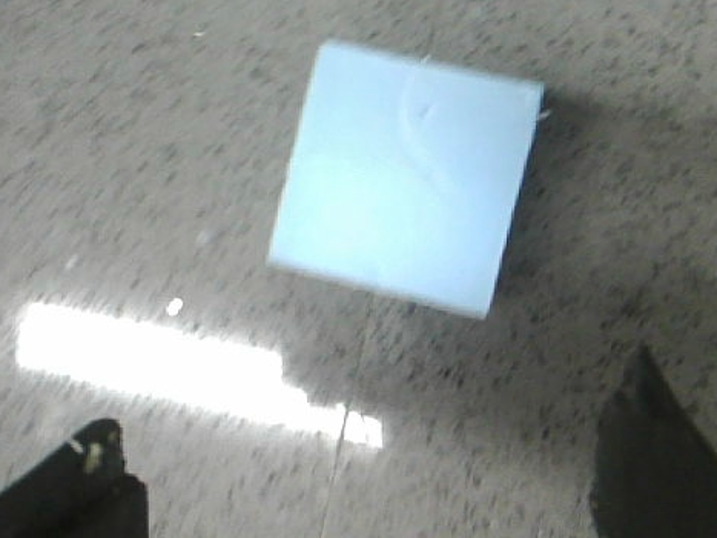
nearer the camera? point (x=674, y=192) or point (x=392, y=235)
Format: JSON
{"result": "point (x=392, y=235)"}

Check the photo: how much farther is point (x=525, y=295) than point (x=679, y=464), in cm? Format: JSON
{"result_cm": 16.0}

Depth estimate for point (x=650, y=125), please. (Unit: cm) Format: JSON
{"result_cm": 25.1}

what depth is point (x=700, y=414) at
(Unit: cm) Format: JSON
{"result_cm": 24.8}

